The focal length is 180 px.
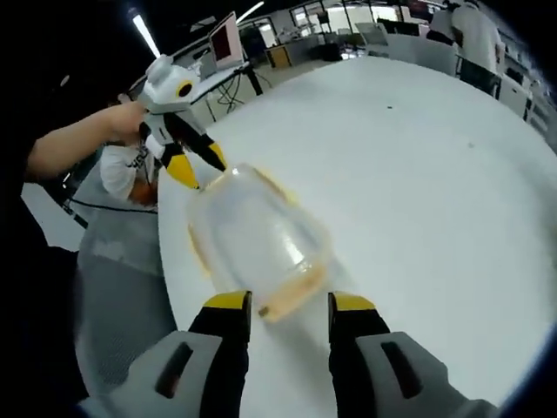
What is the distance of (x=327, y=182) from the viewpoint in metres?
0.264

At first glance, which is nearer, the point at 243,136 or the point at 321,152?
the point at 321,152

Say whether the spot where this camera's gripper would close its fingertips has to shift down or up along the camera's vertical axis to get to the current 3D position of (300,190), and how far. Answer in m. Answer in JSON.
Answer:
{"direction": "up", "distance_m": 0.088}

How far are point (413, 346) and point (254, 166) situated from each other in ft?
1.146

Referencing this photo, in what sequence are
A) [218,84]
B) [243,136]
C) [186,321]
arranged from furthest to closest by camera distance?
[218,84] → [243,136] → [186,321]

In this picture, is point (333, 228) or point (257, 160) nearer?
point (333, 228)

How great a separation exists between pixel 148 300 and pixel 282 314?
10.12 inches

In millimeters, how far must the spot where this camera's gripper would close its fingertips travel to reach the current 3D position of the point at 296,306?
73

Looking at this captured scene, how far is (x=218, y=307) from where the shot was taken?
0.272 feet

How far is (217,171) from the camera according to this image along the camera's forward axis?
38.5 centimetres

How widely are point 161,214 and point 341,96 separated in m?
0.568

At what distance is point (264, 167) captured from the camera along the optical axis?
1.095ft

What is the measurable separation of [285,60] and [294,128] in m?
4.711

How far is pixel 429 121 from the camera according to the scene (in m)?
0.269

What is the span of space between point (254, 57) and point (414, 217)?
5.645m

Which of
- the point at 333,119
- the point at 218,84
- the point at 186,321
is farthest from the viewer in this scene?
the point at 218,84

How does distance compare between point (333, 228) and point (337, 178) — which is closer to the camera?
point (333, 228)

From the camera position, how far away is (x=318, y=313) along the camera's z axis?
0.562ft

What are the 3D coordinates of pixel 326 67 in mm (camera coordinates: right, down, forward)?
(193, -677, 652)

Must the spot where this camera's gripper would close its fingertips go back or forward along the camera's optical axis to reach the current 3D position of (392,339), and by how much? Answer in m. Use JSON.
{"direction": "back", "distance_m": 0.075}

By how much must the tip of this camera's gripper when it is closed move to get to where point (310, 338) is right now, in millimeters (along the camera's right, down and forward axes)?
(14, 76, 31)

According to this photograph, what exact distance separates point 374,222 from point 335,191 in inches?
2.86

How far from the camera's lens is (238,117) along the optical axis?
0.550 meters

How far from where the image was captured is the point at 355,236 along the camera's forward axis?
0.206 metres

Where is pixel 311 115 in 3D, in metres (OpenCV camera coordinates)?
(0.061, -0.232, 0.396)

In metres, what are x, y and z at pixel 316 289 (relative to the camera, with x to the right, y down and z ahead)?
(0.034, 0.084, 0.187)

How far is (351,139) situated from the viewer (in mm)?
303
